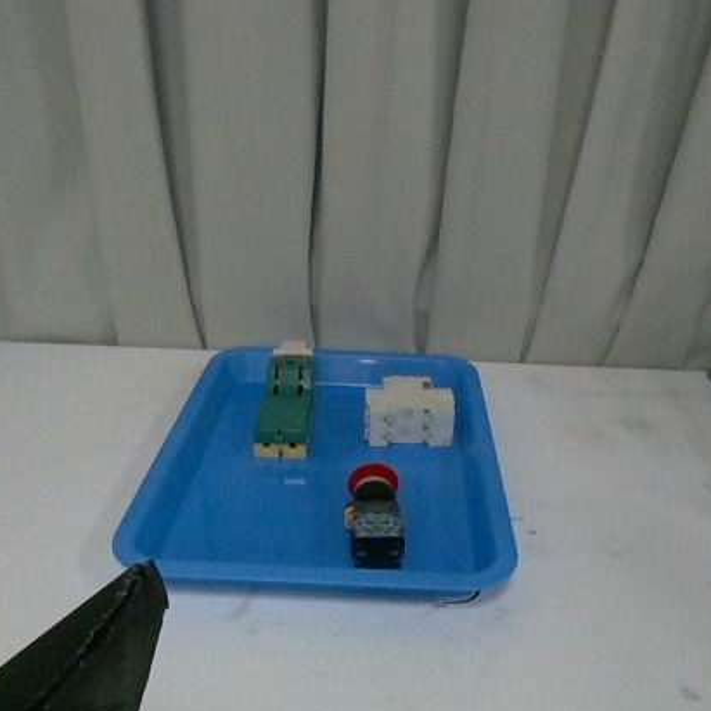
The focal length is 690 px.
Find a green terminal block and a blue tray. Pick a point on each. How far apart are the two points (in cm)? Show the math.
Green terminal block: at (284, 419), depth ≈ 58.5 cm
Blue tray: at (225, 518), depth ≈ 51.6 cm
Difference in the image plane ≈ 8.2 cm
Depth difference = 58.5 − 51.6 = 6.9 cm
Total distance = √(difference in the image plane² + depth difference²) = √(8.2² + 6.9²) = 10.7 cm
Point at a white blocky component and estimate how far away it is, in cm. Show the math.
Position in the image: (410, 410)
Opposite edges: (365, 410), (454, 410)
Size in the image = 454 − 365 = 89 px
Actual size ≈ 7.5 cm
Distance from the camera = focal length × actual size / size in the image = 690 × 7.5 / 89 = 58.1 cm
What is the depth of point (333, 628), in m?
0.429
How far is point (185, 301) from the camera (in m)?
0.703
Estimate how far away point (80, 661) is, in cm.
7.7
